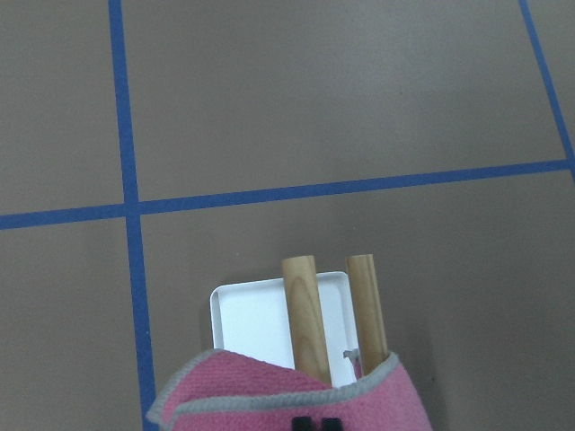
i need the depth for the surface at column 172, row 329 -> 11.5 inches.
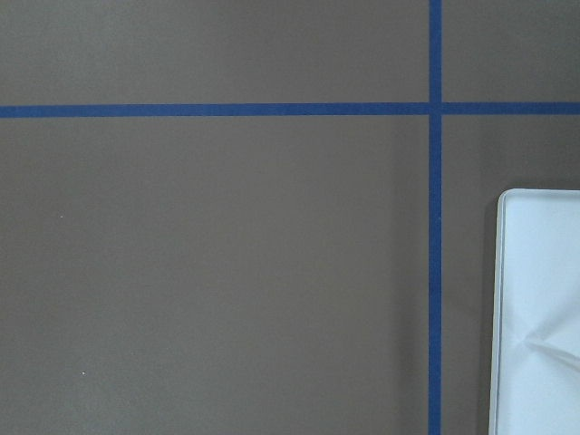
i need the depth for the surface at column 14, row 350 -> 14.0 inches.
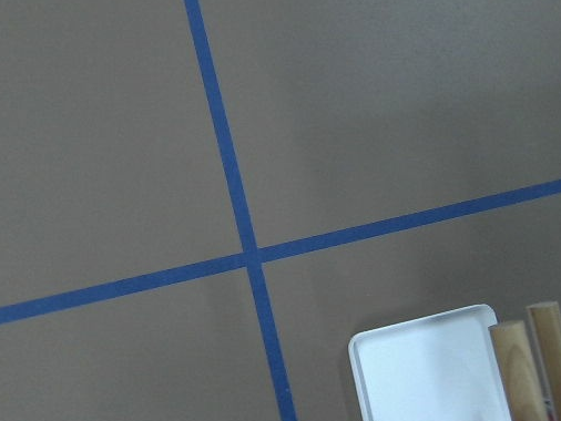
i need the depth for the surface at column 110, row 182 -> 13.3 inches.
